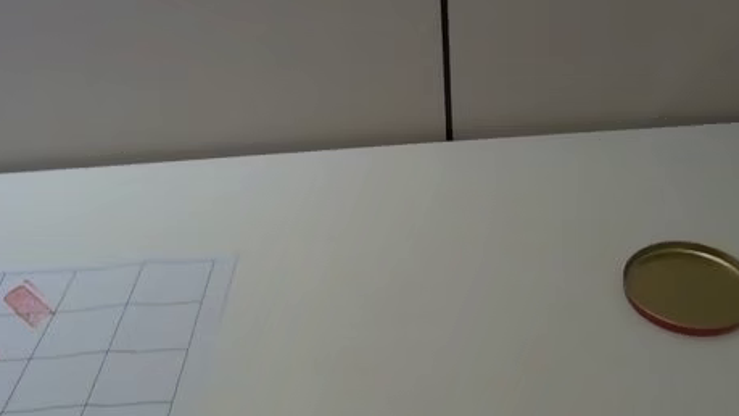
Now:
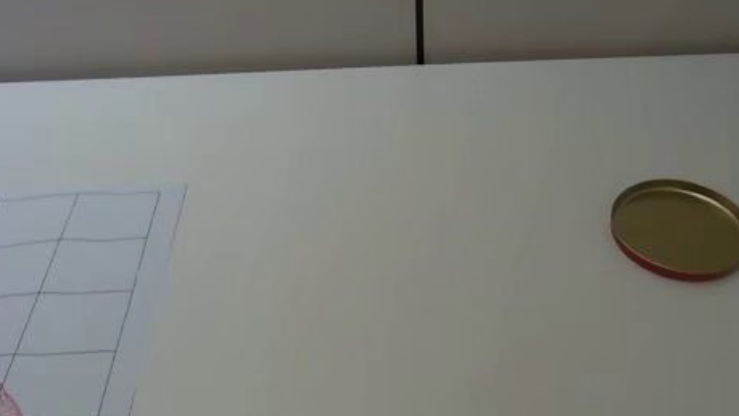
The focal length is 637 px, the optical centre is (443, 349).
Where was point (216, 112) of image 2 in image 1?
[265, 188]
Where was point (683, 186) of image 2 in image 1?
[691, 247]
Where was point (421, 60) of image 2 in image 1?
[450, 137]
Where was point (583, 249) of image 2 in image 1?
[597, 307]
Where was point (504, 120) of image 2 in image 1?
[525, 189]
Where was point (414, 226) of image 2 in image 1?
[440, 288]
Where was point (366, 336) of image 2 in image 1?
[395, 388]
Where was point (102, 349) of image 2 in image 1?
[160, 400]
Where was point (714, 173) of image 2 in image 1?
[723, 234]
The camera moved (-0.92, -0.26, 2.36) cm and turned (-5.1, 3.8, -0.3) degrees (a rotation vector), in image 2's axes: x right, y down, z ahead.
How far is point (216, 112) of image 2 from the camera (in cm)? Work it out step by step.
Match in image 1: (265, 188)
Lens distortion: small
Without the rotation = (265, 188) rotated by (5.1, -3.8, 0.3) degrees = (214, 121)
Parallax in y = 121 - 112 = 9 px, too small to triangulate
Estimated depth ~ 34.8 cm
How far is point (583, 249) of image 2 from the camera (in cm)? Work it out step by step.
Match in image 1: (597, 307)
Lens distortion: small
Without the rotation = (597, 307) rotated by (5.1, -3.8, 0.3) degrees = (555, 251)
Parallax in x = 555 - 583 = -28 px
Pixels from centre = 555 - 443 = 112 px
Depth = (focal length * move right - pixels from centre * move ahead) / parallax = (637 * (-0.92) - 112 * 2.36) / (-28) = (-586.04 - 264.32) / (-28) = -850.36 / (-28) = 30.4 cm
